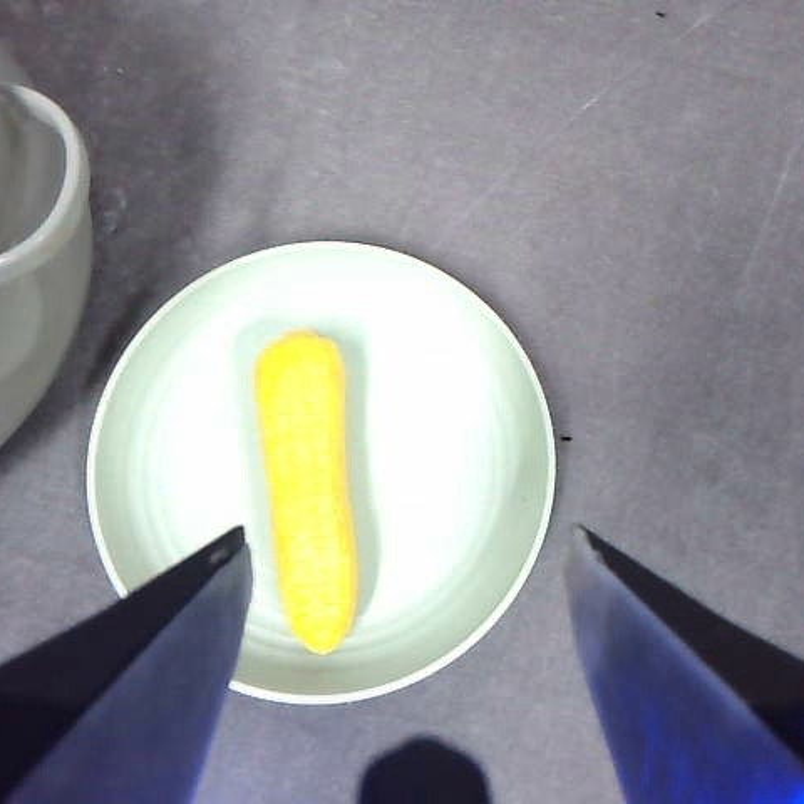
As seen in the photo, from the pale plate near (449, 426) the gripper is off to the left.
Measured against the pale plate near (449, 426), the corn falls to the left in the image.
